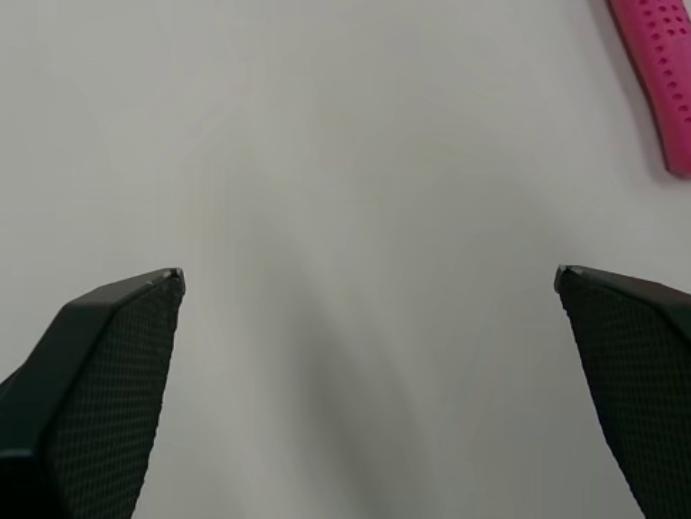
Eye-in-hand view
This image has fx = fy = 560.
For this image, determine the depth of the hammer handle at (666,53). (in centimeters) 18.1
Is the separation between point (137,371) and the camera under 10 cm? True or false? True.
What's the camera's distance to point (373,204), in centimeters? 18.0
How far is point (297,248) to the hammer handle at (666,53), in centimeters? 13.6
